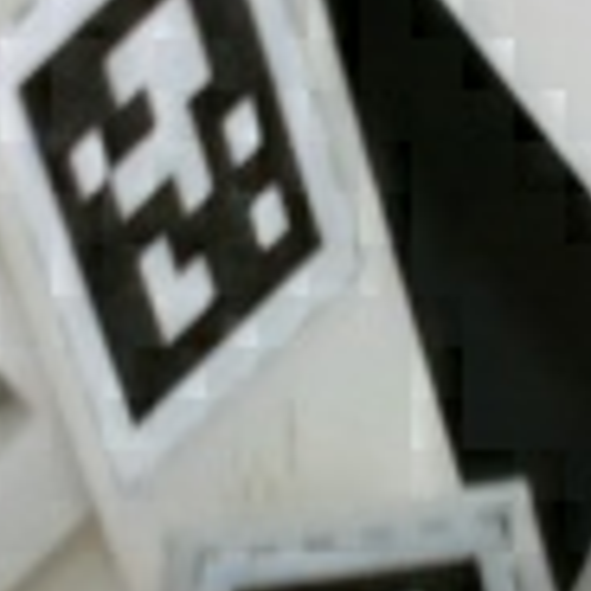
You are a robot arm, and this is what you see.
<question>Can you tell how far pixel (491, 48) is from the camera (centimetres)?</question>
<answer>16.2 centimeters</answer>
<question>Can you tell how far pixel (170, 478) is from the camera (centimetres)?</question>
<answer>13.5 centimeters</answer>
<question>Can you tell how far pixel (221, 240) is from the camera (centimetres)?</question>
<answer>13.2 centimeters</answer>
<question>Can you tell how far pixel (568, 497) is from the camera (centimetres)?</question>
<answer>20.6 centimeters</answer>
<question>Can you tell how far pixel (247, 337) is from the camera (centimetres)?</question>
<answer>13.4 centimeters</answer>
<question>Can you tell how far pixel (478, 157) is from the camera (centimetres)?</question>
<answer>19.3 centimeters</answer>
